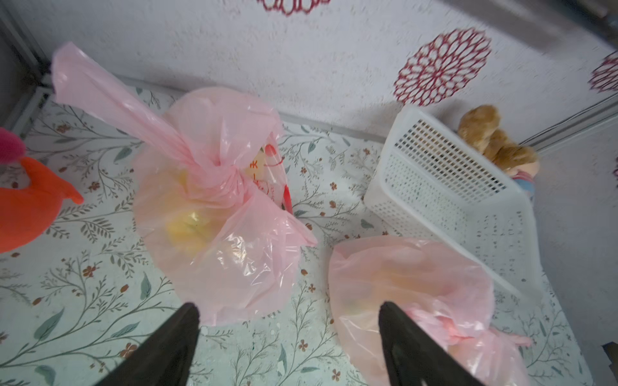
Given the point at (413, 225) and the point at (301, 324), the farther one from the lens is the point at (413, 225).
For the point at (404, 220) versus the point at (282, 16), the deeper object is the point at (404, 220).
Of the point at (458, 28) and the point at (366, 158), the shallower in depth is the point at (458, 28).
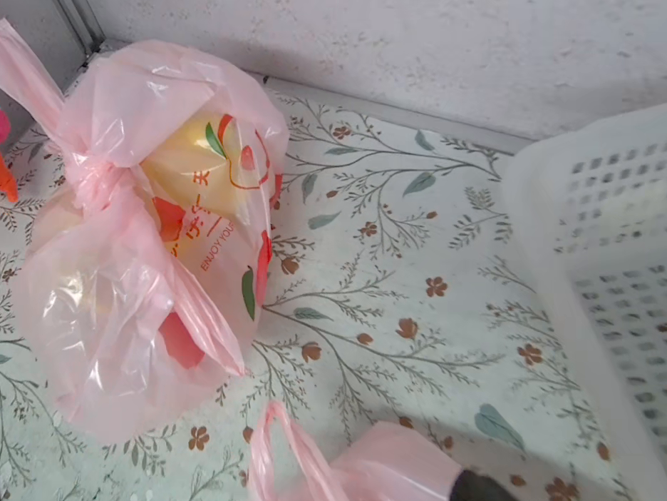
For the point at (666, 241) versus the point at (574, 471), the deeper object is the point at (666, 241).
Of the point at (283, 225) and the point at (135, 78), the shallower in depth is the point at (135, 78).
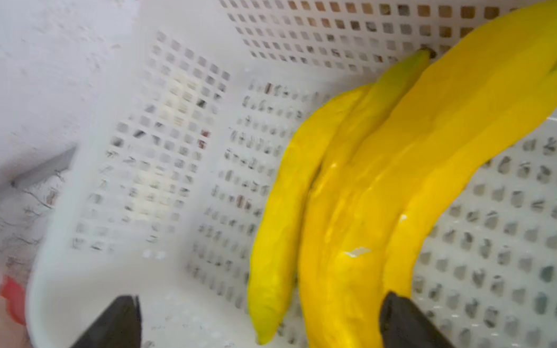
For the point at (475, 106) versus the point at (413, 278), the deeper object is the point at (413, 278).
